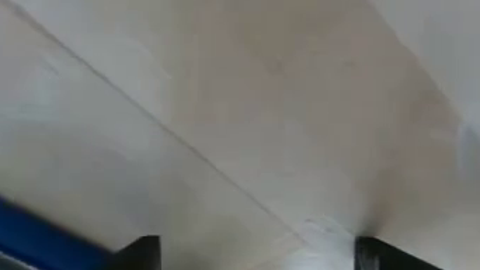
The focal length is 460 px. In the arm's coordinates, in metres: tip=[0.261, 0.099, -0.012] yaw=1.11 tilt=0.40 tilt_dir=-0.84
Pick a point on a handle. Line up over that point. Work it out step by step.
Handle: pixel (70, 255)
Spot straight below the gripper: (262, 242)
Error right in the picture ~ -0.049 m
Error up in the picture ~ -0.007 m
Picture right, in the arm's axes = (cos(yaw), sin(yaw)) = (cos(1.11), sin(1.11)) = (0.445, 0.896)
Picture up, in the arm's axes = (-sin(yaw), cos(yaw)) = (-0.896, 0.445)
Move = error right * picture right + error up * picture up = -0.049 * (0.445, 0.896) + (-0.007) * (-0.896, 0.445) = (-0.016, -0.047) m
Target = tip + move = (0.261, 0.099) + (-0.016, -0.047) = (0.245, 0.052) m
Length of the move = sqrt((-0.016)**2 + (-0.047)**2) = 0.050 m
Lined up before moving (within 0.02 m)? 0.050 >= 0.02, so no
